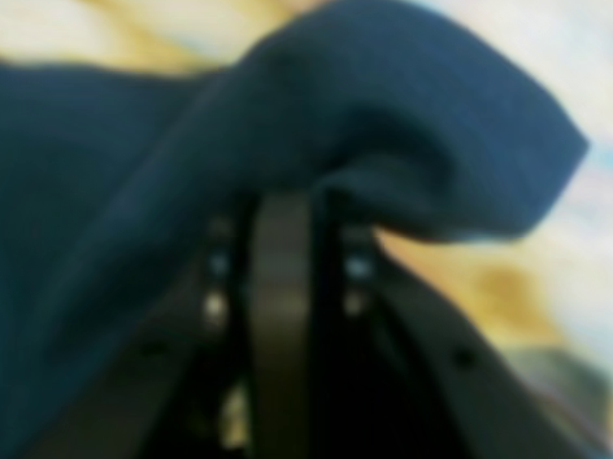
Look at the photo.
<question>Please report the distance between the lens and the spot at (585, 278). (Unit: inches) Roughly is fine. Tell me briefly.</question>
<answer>Along the camera's viewing axis, the spot at (585, 278) is 4 inches out.</answer>
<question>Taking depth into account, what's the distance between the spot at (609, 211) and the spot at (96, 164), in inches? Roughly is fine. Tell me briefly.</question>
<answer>The distance from the spot at (609, 211) to the spot at (96, 164) is 3 inches.</answer>
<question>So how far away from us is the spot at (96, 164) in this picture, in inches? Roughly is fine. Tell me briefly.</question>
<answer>Along the camera's viewing axis, the spot at (96, 164) is 5 inches out.</answer>
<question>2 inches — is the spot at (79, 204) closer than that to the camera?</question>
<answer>no</answer>
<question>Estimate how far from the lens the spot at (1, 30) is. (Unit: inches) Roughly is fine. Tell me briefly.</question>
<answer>The spot at (1, 30) lies at roughly 5 inches from the camera.</answer>
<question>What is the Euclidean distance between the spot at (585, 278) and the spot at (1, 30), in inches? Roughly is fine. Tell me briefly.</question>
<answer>The spot at (585, 278) and the spot at (1, 30) are 4 inches apart.</answer>
